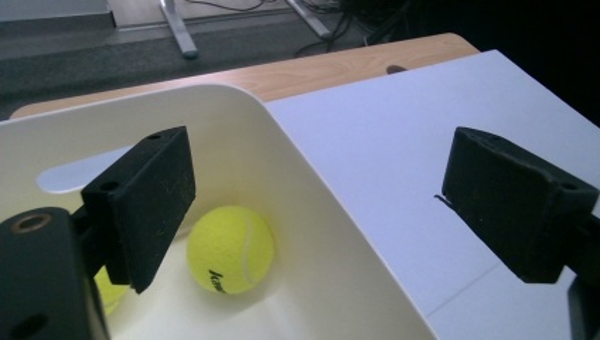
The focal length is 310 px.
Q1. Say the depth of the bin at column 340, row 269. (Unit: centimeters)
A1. 17.8 cm from the camera.

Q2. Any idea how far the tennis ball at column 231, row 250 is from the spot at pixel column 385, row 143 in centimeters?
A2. It's about 25.7 cm.

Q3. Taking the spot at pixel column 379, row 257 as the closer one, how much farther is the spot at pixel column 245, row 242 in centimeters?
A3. Around 8.6 cm, I think.

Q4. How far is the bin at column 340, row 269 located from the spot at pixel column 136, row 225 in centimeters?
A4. Roughly 13.2 cm.

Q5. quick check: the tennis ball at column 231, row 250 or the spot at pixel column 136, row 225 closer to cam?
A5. The spot at pixel column 136, row 225 is nearer.

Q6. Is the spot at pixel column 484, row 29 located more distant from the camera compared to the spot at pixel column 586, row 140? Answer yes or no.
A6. Yes.

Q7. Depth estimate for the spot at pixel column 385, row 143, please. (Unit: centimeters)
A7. The spot at pixel column 385, row 143 sits about 40.1 cm away.

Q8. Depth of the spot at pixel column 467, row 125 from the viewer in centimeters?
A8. I'd say 46.1 cm.

